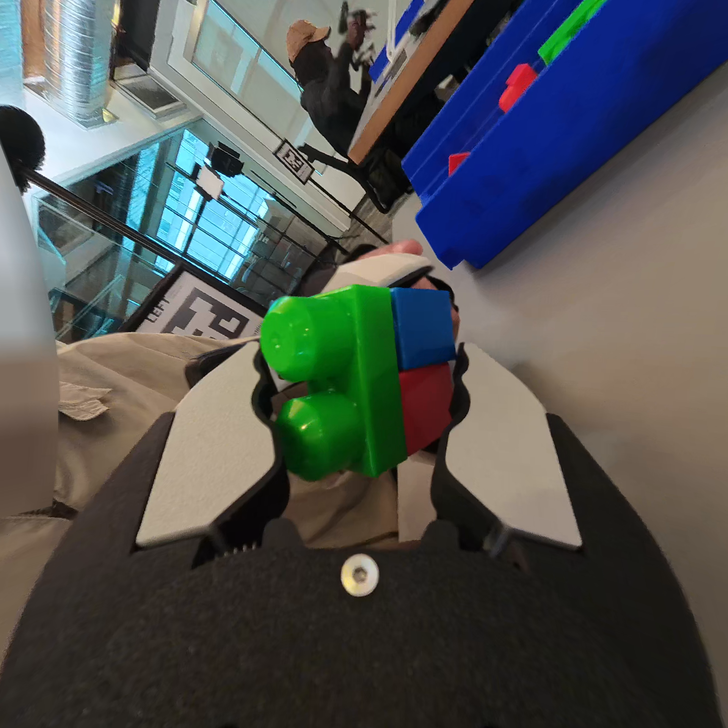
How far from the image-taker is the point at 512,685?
0.039m

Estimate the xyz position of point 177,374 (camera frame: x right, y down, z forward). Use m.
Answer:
(-0.259, 0.014, 0.424)

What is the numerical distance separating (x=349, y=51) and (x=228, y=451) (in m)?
2.165

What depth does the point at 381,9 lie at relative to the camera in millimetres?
3373

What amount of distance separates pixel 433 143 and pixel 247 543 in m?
0.511

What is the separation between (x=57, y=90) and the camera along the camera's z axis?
257.0 centimetres

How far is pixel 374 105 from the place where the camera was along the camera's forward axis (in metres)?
0.715

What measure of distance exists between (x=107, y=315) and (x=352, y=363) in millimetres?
5125

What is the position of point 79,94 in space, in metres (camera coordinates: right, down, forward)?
(-2.426, -2.300, 2.604)

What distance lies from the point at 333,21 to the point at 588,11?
4.970 m

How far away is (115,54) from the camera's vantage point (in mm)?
3420

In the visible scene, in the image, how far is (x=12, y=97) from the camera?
2.209 metres

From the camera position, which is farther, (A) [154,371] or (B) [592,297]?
(A) [154,371]

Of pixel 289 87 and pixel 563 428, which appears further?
pixel 289 87

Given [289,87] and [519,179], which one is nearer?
[519,179]

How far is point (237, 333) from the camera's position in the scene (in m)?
0.812

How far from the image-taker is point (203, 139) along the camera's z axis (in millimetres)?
4281
